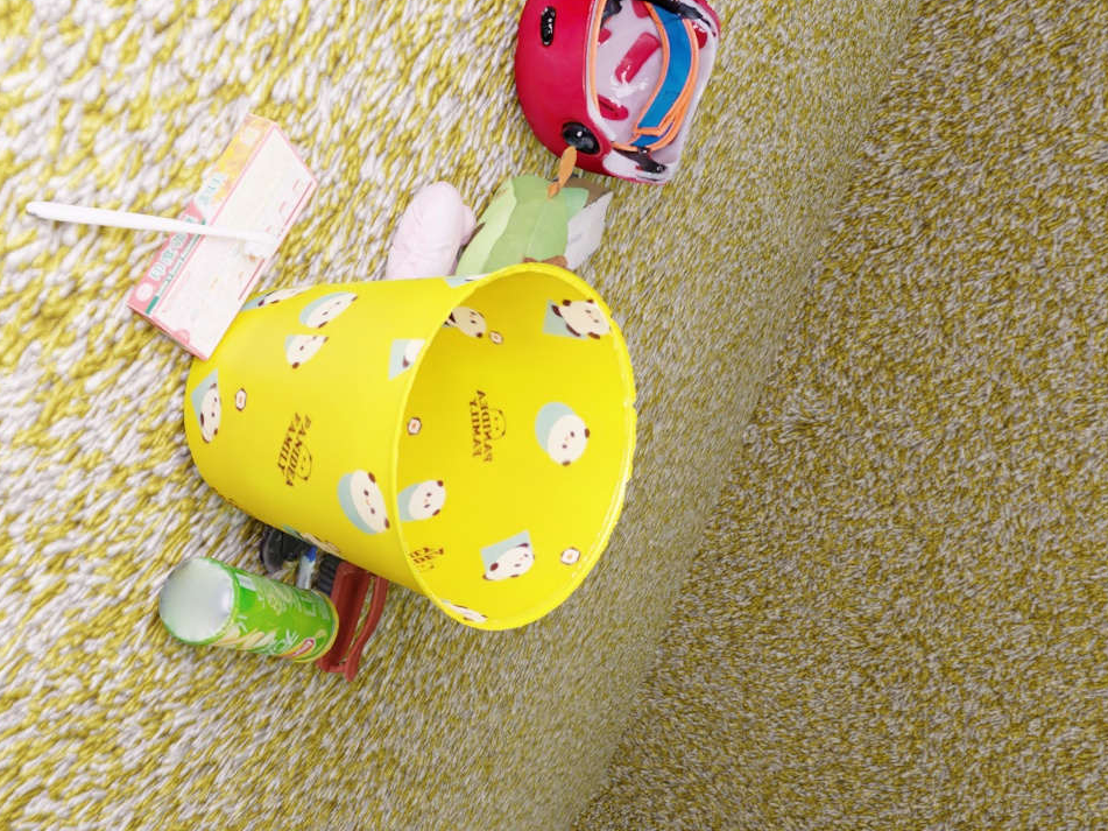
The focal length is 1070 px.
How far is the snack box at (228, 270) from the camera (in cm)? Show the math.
Edges: (287, 137), (162, 331)
True size parallel to the image plane ≈ 15.9 cm
Size in pixels = √((287 − 162)² + (331 − 137)²) = 231 px
Distance = focal length × true size ÷ size in pixels = 1070 × 15.9 ÷ 231 = 73.6 cm
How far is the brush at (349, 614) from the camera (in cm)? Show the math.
Edges: (364, 569), (338, 672)
True size parallel to the image plane ≈ 11.2 cm
Size in pixels = √((364 − 338)² + (672 − 569)²) = 106 px
Distance = focal length × true size ÷ size in pixels = 1070 × 11.2 ÷ 106 = 113.1 cm
